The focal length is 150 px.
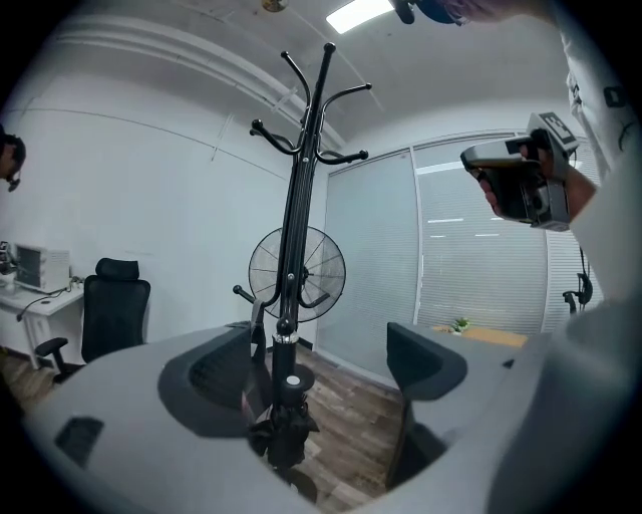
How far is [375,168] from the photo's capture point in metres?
1.49

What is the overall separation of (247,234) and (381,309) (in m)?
1.50

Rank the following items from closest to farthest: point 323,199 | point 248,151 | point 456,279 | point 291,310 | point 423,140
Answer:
1. point 291,310
2. point 456,279
3. point 423,140
4. point 248,151
5. point 323,199

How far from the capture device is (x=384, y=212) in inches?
54.77

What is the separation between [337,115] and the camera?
1858 mm

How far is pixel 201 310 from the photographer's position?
108.2cm

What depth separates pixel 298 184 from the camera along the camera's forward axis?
287mm

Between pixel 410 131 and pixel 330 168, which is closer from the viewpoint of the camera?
pixel 410 131

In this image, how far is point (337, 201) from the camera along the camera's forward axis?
5.855 feet

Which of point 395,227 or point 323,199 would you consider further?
point 323,199

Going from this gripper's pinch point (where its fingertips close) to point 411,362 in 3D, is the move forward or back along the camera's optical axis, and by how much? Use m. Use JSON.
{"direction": "back", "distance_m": 0.053}

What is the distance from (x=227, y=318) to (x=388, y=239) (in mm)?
1723

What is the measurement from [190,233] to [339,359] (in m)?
1.96

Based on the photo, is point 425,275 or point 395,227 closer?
point 425,275

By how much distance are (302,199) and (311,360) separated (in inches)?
72.21

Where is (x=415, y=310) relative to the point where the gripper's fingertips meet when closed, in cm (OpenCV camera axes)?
(78.5, 41.3, 99.6)

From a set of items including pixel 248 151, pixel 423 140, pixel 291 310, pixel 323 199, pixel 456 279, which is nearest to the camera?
pixel 291 310

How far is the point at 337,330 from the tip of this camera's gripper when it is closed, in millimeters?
1691

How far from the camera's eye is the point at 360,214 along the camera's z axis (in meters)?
1.56

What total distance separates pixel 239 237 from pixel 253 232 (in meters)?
0.16

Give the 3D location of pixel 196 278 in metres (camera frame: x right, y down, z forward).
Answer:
(-1.067, 0.200, 1.065)

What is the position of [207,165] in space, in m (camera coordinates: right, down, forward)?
(-1.062, -0.840, 1.082)

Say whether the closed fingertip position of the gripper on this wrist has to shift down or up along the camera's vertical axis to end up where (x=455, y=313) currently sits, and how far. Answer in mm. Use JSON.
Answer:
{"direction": "down", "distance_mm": 403}

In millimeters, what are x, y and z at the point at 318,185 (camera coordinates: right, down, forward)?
(-39, -990, 2017)

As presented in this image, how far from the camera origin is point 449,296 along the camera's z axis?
0.95 meters

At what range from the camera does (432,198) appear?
3.610 feet

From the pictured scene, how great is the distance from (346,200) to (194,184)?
1.57 meters
